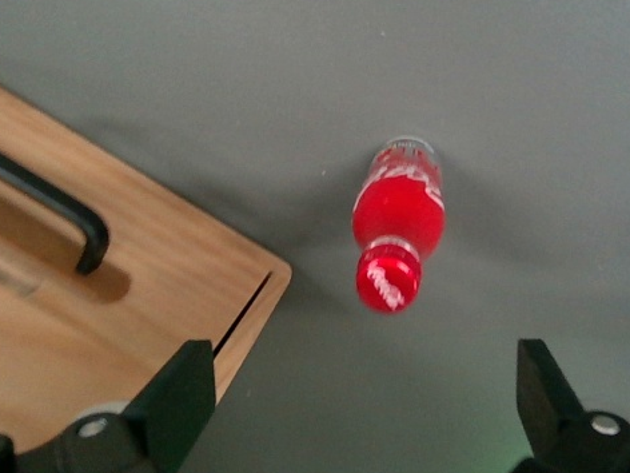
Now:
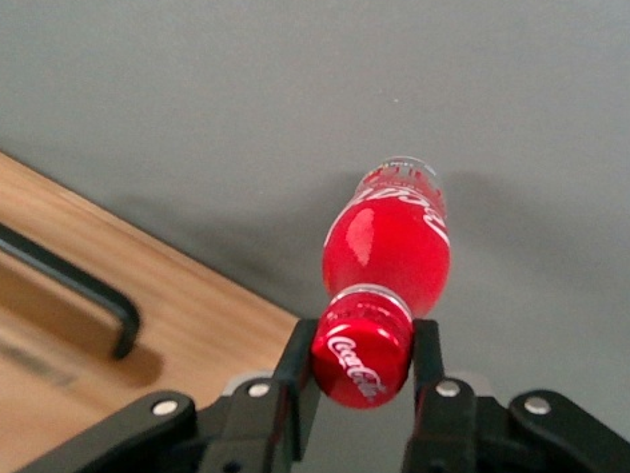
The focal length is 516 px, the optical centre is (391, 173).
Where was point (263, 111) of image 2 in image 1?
[244, 36]
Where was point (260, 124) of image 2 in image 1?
[240, 50]
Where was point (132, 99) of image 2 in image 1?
[105, 15]
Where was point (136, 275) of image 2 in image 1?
[105, 197]
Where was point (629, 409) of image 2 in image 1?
[589, 356]
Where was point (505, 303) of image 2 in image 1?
[478, 248]
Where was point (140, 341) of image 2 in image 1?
[108, 259]
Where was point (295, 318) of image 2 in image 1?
[267, 252]
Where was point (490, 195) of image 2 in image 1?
[471, 138]
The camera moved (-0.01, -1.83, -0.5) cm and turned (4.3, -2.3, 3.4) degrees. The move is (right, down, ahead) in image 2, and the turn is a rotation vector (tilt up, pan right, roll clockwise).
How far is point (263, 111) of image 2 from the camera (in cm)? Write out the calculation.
In image 1: (244, 36)
Lens distortion: small
With the camera's turn undone = (244, 36) rotated by (-4.3, 2.3, -3.4) degrees = (262, 86)
Disparity in y = 86 − 111 = -25 px
Pixels from centre = 86 − 173 = -87 px
Depth = (focal length × move down − pixels from centre × move ahead) ÷ disparity = (516 × (-1.83) − (-87) × (-0.5)) ÷ (-25) = (-944.28 − 43.5) ÷ (-25) = -987.78 ÷ (-25) = 39.5 cm
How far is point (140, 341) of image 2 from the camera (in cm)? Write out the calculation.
In image 1: (108, 259)
Lens distortion: small
With the camera's turn undone = (108, 259) rotated by (-4.3, 2.3, -3.4) degrees = (137, 313)
Disparity in y = 313 − 341 = -28 px
Pixels from centre = 313 − 173 = 140 px
Depth = (focal length × move down − pixels from centre × move ahead) ÷ disparity = (516 × (-1.83) − 140 × (-0.5)) ÷ (-28) = (-944.28 − (-70)) ÷ (-28) = -874.28 ÷ (-28) = 31.2 cm
